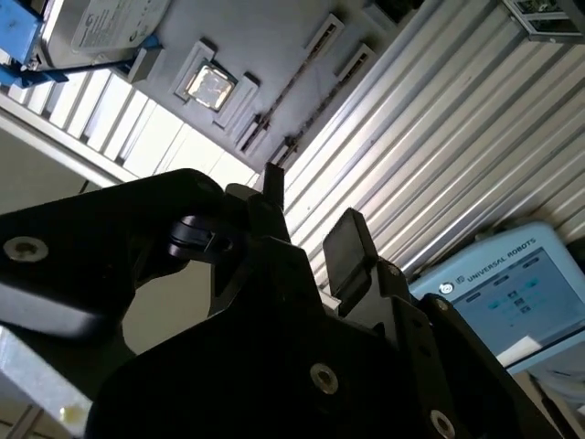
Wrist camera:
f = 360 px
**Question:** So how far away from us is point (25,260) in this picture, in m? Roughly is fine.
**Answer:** 0.06 m.

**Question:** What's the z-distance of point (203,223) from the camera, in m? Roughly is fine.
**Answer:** 0.10 m.

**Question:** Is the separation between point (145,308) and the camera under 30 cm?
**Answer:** No.

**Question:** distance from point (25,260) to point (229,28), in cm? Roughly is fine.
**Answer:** 30 cm.

